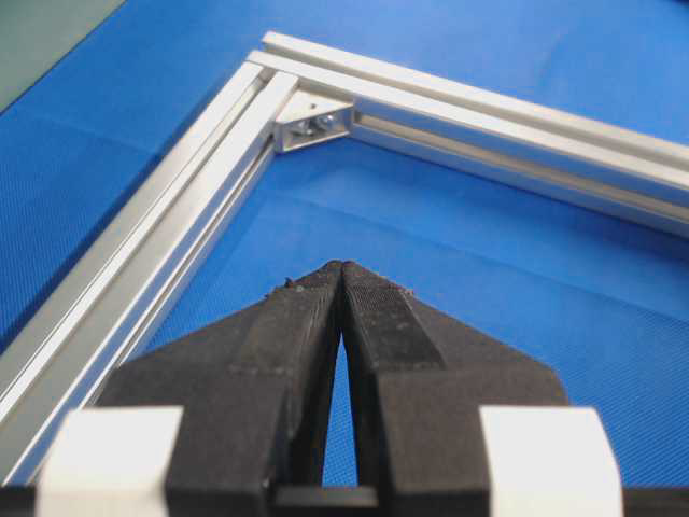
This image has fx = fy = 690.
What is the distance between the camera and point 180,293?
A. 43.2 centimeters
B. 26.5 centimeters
B
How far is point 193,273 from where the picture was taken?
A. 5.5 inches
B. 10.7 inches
B
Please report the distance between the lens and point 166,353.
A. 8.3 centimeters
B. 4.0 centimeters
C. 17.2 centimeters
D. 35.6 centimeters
A
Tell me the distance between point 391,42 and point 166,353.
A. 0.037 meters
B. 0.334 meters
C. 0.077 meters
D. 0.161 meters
B
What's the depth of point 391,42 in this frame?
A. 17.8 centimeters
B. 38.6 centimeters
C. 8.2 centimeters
B
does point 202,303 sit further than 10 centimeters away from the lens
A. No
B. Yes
B
